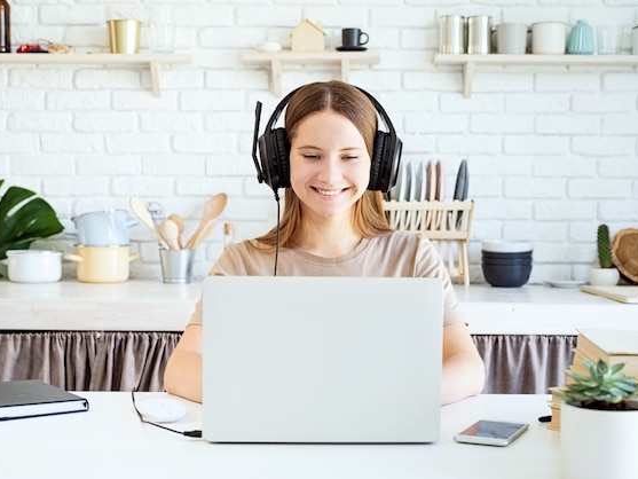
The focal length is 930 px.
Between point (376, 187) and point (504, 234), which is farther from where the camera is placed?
point (504, 234)

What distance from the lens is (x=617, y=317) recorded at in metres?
2.72

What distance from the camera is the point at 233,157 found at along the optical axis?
3.37 meters

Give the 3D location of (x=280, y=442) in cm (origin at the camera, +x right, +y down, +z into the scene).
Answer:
(-5, 26, 119)

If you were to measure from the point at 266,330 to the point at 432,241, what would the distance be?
211 centimetres

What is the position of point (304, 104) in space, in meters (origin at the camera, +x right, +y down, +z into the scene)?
(-0.03, -0.27, 1.87)

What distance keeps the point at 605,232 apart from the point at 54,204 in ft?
6.50

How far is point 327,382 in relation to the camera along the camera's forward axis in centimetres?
116

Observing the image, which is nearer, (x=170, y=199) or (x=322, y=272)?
(x=322, y=272)

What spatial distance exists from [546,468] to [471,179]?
2.31 metres

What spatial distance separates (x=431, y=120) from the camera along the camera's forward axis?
335cm

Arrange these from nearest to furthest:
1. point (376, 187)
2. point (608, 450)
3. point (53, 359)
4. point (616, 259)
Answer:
point (608, 450), point (376, 187), point (53, 359), point (616, 259)

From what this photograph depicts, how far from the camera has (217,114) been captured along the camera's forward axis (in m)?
3.37

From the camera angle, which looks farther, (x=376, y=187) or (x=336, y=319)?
(x=376, y=187)

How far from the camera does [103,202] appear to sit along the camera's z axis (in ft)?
11.2

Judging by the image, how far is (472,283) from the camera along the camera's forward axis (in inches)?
131

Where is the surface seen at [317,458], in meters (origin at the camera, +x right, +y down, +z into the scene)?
(0.00, 0.27, 1.13)

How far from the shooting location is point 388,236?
2.05 metres

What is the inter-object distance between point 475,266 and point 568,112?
0.65 meters

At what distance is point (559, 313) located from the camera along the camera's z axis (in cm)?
272

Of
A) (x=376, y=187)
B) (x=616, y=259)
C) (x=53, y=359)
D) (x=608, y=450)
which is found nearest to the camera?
(x=608, y=450)

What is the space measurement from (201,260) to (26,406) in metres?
2.03

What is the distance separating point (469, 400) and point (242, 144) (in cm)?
201
